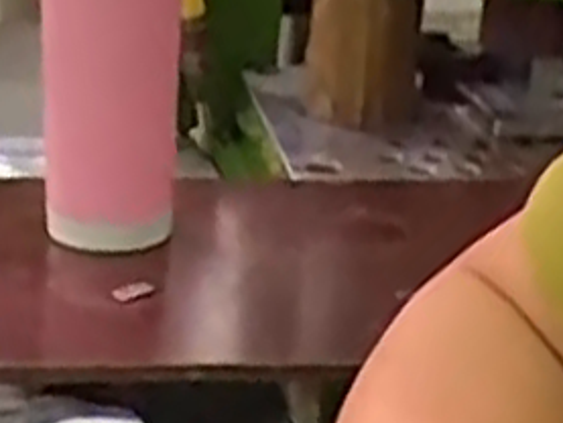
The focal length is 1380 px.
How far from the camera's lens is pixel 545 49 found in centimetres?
77.2

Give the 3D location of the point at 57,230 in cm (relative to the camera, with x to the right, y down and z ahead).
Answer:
(-10.5, 0.9, 64.1)

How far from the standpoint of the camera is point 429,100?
0.85m

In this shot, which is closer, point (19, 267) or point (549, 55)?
point (19, 267)

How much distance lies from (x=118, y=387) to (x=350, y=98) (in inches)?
11.59

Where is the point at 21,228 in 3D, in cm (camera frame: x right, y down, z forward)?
(-12.4, 0.8, 65.0)

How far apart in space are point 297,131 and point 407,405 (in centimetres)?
49.2

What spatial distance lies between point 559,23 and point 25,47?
3.891 ft

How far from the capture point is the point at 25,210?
666 mm

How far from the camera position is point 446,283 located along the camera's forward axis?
1.290ft

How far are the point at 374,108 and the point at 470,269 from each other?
40.7 cm

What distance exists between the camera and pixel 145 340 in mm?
582

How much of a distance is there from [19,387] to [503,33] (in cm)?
37.6

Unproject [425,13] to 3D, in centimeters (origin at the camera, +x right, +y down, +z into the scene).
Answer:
(8.2, -11.3, 80.5)

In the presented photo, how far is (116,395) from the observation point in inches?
21.72

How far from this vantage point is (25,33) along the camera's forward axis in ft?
6.05

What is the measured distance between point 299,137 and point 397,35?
82 mm

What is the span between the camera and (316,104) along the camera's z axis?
82.4 cm

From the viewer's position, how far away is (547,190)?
36.9 cm
